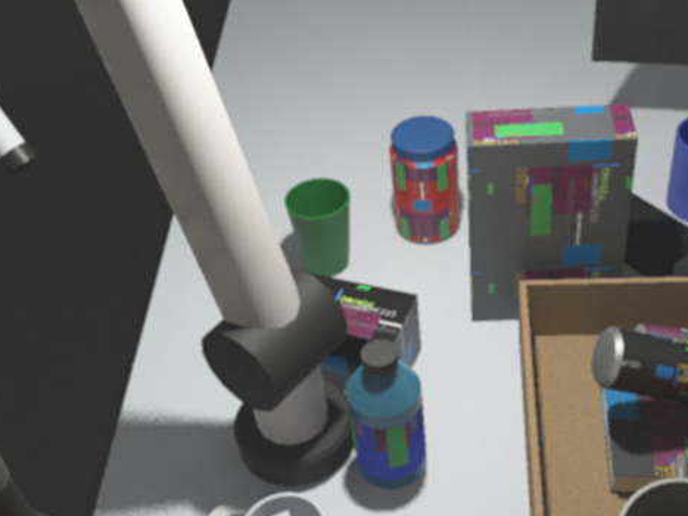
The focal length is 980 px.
<question>Depth to point (566, 145), please. Report lengths in cm. A rough figure will do.</question>
<answer>Estimated at 87 cm.</answer>
<question>Checking: how far is the cup @ (321, 232) from the jar @ (425, 179)? Report lengths in cm. A rough figure will do.</question>
<answer>My estimate is 13 cm.</answer>
<question>Range to the jar @ (425, 179)? Report lengths in cm. A rough figure will do.</question>
<answer>I'd estimate 106 cm.</answer>
